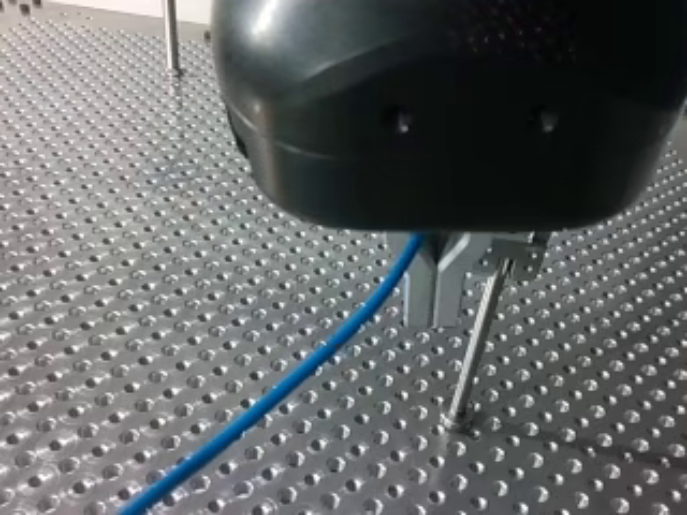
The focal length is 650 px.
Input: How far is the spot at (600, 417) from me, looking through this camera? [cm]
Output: 35 centimeters
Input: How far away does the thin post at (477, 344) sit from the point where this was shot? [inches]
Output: 12 inches
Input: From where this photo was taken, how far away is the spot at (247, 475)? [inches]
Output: 12 inches
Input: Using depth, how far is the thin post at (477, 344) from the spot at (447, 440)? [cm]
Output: 6 centimeters
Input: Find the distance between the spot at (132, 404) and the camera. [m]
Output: 0.34 meters
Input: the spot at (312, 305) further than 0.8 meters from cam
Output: No
